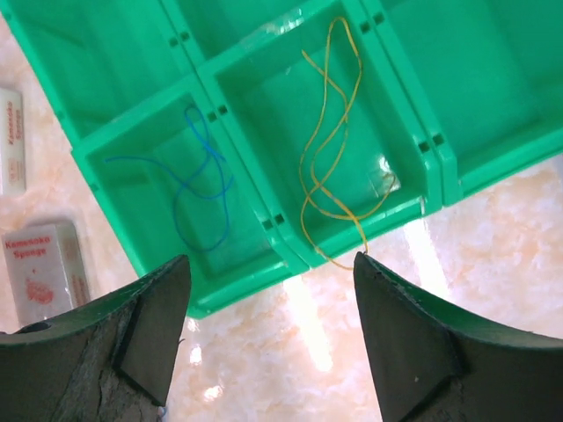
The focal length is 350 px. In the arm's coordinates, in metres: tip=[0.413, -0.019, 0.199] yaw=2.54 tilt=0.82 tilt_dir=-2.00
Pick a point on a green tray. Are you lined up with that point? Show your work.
Green tray: at (264, 211)
Going straight down, the gripper lands at: (303, 228)
Error right in the picture ≈ -0.027 m
Error up in the picture ≈ 0.014 m
Picture right, in the arm's axes = (cos(yaw), sin(yaw)) = (cos(2.54), sin(2.54)) = (-0.824, 0.566)
Picture up, in the arm's axes = (-sin(yaw), cos(yaw)) = (-0.566, -0.824)
Move = error right × picture right + error up × picture up = -0.027 × (-0.824, 0.566) + 0.014 × (-0.566, -0.824) = (0.014, -0.027) m
New position = tip + move = (0.413, -0.019) + (0.014, -0.027) = (0.427, -0.046) m
Length of the move = √(0.014² + (-0.027)²) = 0.030 m
Lined up (within 0.02 m)? 0.030 ≥ 0.02, so no
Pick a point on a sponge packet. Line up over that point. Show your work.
Sponge packet: at (40, 264)
Going straight down, the gripper lands at: (303, 228)
Error right in the picture ≈ -0.278 m
Error up in the picture ≈ -0.048 m
Picture right, in the arm's axes = (cos(yaw), sin(yaw)) = (cos(2.54), sin(2.54)) = (-0.824, 0.566)
Picture up, in the arm's axes = (-sin(yaw), cos(yaw)) = (-0.566, -0.824)
Move = error right × picture right + error up × picture up = -0.278 × (-0.824, 0.566) + (-0.048) × (-0.566, -0.824) = (0.256, -0.118) m
New position = tip + move = (0.413, -0.019) + (0.256, -0.118) = (0.669, -0.137) m
Length of the move = √(0.256² + (-0.118)²) = 0.282 m
Lined up before moving (within 0.02 m)? 0.282 ≥ 0.02, so no
